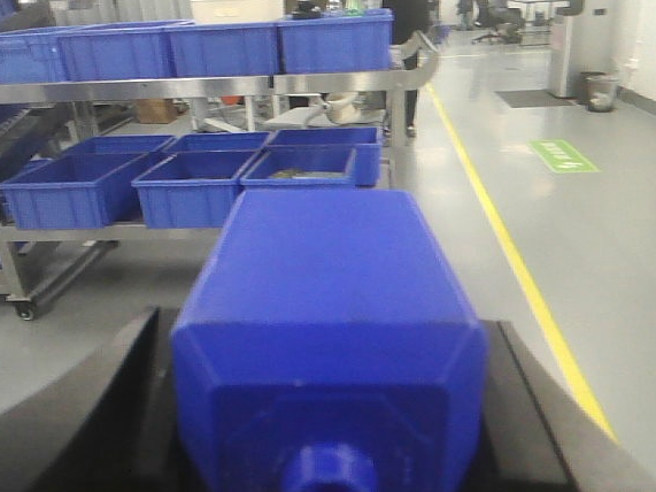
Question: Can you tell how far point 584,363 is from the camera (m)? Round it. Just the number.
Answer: 1.7

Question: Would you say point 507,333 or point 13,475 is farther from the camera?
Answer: point 507,333

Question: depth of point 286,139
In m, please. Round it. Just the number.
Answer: 2.3

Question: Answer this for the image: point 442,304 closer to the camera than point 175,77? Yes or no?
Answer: yes

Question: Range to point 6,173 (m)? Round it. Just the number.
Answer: 1.9

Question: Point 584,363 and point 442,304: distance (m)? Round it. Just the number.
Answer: 1.8

